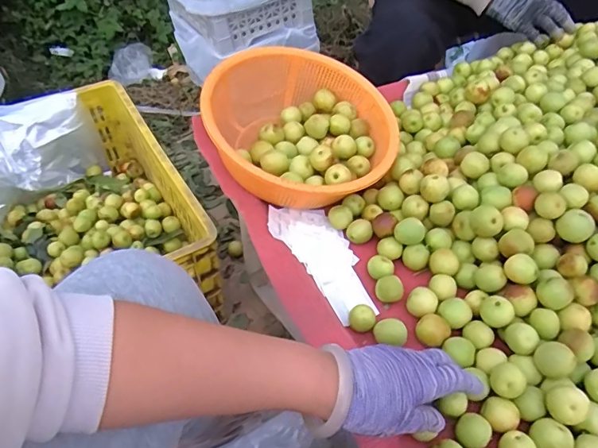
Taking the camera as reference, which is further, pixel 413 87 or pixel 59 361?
pixel 413 87

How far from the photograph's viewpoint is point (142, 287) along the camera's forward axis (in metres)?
0.38

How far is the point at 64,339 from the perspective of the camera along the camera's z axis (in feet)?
0.93

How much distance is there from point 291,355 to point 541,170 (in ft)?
1.34

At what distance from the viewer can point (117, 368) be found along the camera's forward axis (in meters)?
0.30

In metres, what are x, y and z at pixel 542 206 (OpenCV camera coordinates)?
(0.283, -0.020, 0.534)

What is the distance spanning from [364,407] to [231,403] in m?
0.10

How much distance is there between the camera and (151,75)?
165.4 cm

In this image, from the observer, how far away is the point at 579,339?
1.525ft

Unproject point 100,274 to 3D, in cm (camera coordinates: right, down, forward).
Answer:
(-16.6, 4.2, 38.5)

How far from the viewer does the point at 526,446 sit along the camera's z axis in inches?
16.32

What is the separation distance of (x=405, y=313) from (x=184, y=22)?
1.20 meters

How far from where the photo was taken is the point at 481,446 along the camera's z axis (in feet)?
1.40

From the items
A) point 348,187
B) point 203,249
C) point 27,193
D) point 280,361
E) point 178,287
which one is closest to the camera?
point 280,361

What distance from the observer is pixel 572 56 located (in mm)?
835

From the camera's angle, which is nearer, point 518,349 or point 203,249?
point 518,349

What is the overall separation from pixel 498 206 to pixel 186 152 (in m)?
0.95

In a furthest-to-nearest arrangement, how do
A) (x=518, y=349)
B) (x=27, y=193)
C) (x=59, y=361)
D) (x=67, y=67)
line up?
(x=67, y=67) → (x=27, y=193) → (x=518, y=349) → (x=59, y=361)

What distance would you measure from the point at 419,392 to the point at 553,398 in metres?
0.15

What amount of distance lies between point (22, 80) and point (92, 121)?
0.88m

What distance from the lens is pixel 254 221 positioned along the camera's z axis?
1.883 feet

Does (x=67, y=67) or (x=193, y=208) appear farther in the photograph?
(x=67, y=67)

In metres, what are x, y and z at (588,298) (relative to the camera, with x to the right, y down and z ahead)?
(0.304, 0.078, 0.483)
